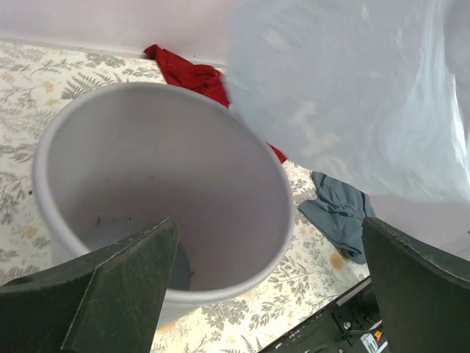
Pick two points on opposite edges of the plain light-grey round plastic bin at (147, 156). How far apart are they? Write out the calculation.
True size ~ 22.6 cm
Edges: (46, 130), (274, 266)
Size in the image = sqrt((274 - 46)**2 + (266 - 130)**2) = 265 px
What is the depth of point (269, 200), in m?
0.385
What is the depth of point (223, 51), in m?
0.931
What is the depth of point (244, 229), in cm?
40.9
